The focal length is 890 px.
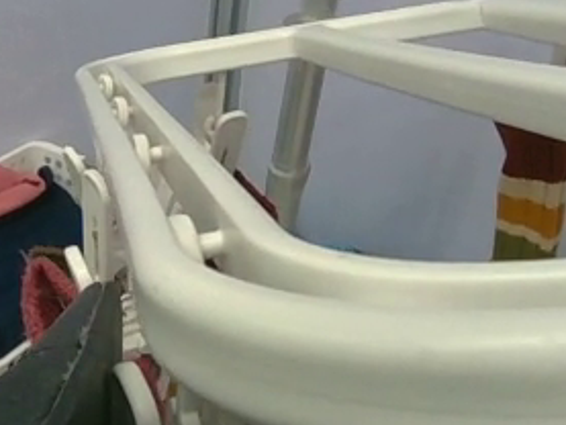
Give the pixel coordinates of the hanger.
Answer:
[542,344]

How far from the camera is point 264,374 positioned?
0.283ft

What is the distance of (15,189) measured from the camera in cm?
82.8

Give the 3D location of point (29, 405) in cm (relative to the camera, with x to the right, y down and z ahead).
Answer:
(-2.6, 2.0, 8.9)

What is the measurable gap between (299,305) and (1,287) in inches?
26.97

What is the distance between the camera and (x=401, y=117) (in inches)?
30.02

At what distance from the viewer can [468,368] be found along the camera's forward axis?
7.7 centimetres

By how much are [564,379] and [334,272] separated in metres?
0.03

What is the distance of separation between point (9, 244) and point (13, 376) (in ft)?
2.33

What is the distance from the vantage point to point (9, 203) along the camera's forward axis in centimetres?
80.8

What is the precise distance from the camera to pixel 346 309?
8.6 cm

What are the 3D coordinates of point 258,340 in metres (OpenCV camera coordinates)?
(-0.003, 0.012, 0.087)

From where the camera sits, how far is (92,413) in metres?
0.10

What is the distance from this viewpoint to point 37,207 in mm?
827

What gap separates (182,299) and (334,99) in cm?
73.9
